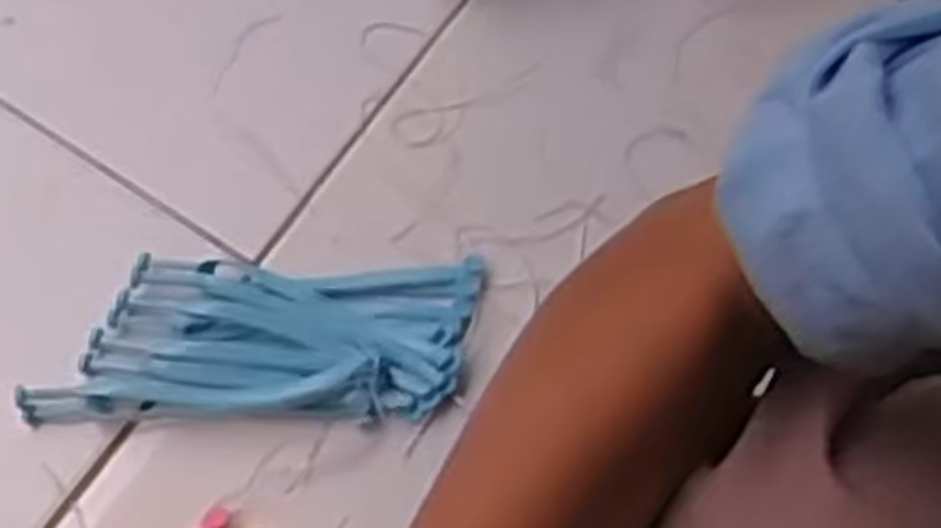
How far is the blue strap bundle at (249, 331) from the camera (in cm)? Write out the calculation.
Endpoints: (17, 386), (463, 380)
Real size ≈ 25.5 cm
Size in the image = √((463 − 17)² + (386 − 380)²) = 446 px
Focal length ≈ 1280 px
Distance from the camera = focal length × real size / size in the image = 1280 × 25.5 / 446 = 73.2 cm
